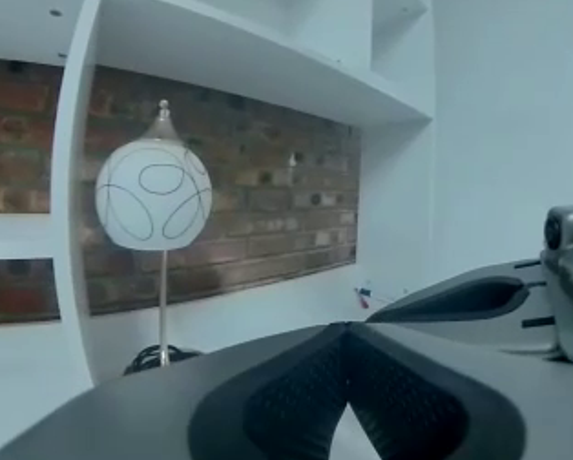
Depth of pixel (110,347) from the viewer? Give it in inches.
18.1

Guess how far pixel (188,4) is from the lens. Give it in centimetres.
24.5

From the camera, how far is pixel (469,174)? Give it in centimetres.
55.3

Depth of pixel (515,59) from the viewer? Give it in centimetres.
41.9

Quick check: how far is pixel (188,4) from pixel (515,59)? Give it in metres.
0.675

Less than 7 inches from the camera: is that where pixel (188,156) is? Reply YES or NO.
NO

